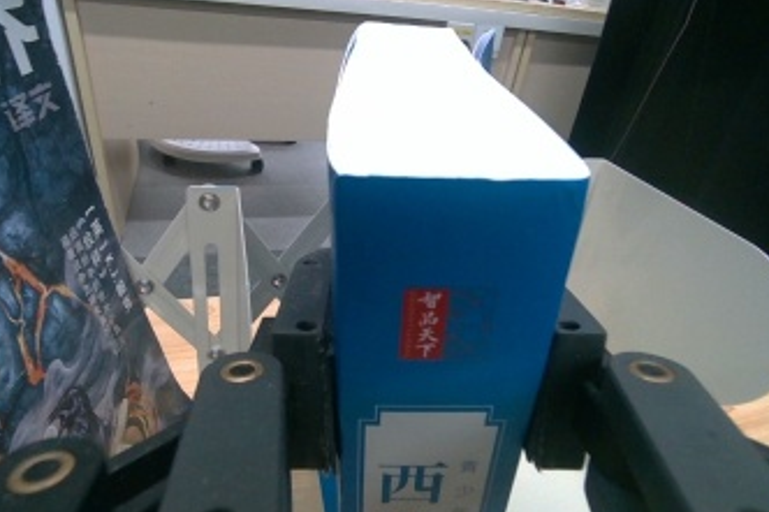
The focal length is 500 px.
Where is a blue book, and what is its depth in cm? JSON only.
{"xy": [450, 193], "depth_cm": 6.0}
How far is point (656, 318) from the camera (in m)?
0.257
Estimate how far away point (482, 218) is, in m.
0.062
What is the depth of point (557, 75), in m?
1.535
